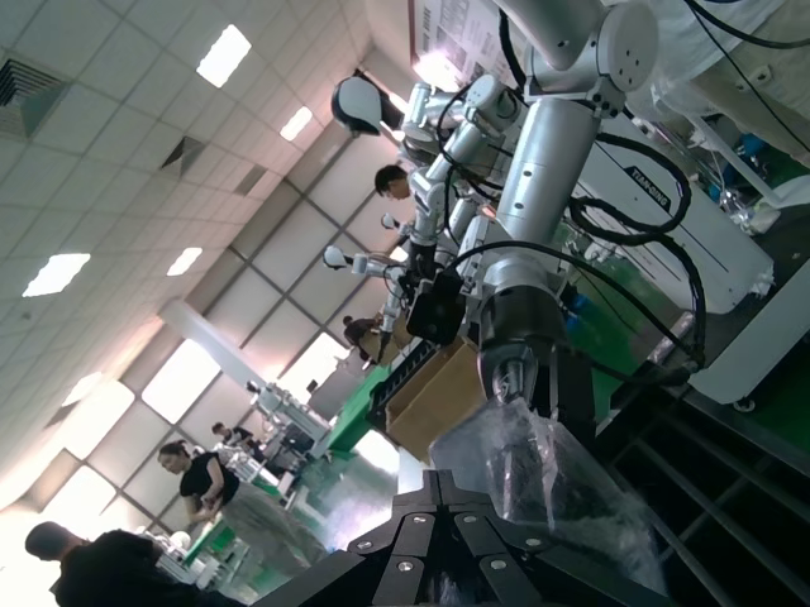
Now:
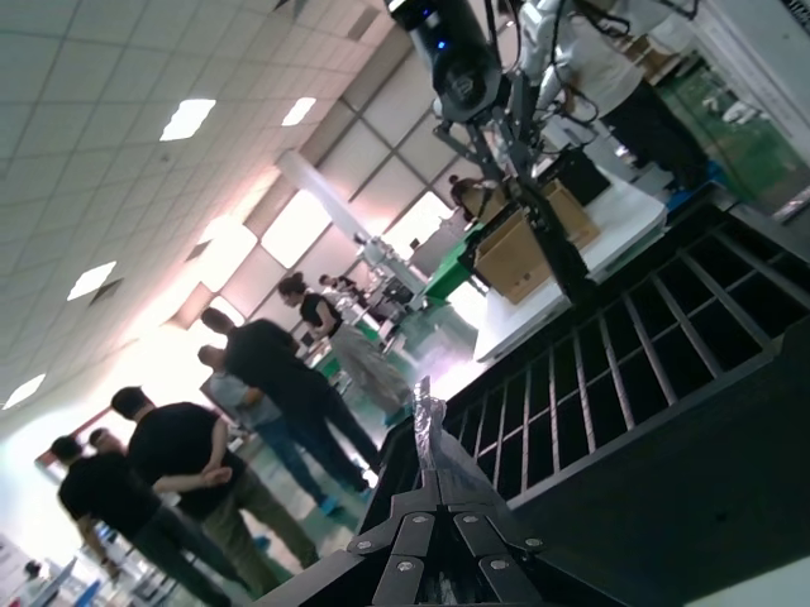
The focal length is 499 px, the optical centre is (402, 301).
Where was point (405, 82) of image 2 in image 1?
[294, 230]
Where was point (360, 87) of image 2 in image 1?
[248, 236]
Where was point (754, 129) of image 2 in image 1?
[611, 266]
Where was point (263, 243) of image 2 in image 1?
[144, 397]
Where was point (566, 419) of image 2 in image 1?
out of view
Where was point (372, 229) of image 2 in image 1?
[266, 375]
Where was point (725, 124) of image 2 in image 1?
[587, 262]
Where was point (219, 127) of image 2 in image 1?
[95, 279]
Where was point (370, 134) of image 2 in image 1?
[260, 280]
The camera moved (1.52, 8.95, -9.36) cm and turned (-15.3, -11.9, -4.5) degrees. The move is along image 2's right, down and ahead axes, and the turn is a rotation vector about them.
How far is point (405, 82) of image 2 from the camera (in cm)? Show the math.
Same point in image 1: (294, 230)
Lens distortion: small
With the camera's turn undone = (294, 230) rotated by (15.3, 11.9, 4.5) degrees = (407, 83)
Shift in x = 407 − 405 = 2 px, too small to triangulate
Depth ≈ 688.2 cm
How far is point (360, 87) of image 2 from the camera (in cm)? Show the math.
Same point in image 1: (248, 236)
Lens distortion: small
With the camera's turn undone = (248, 236) rotated by (15.3, 11.9, 4.5) degrees = (360, 89)
Shift in y = 89 − 87 = 2 px, too small to triangulate
Depth ≈ 707.3 cm
